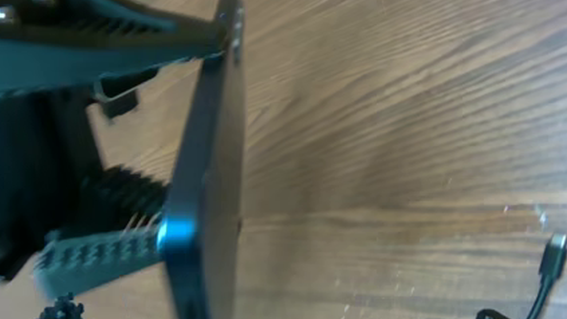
Q1. Range to the surface at (262,75)?
A1. Around 49.4 cm

Q2. closest to cam between the surface at (475,168) and the surface at (401,23)?
A2. The surface at (475,168)

Q3. Note to self: check how much farther the surface at (174,77) is from the camera than the surface at (286,248).
A3. Around 20.2 cm

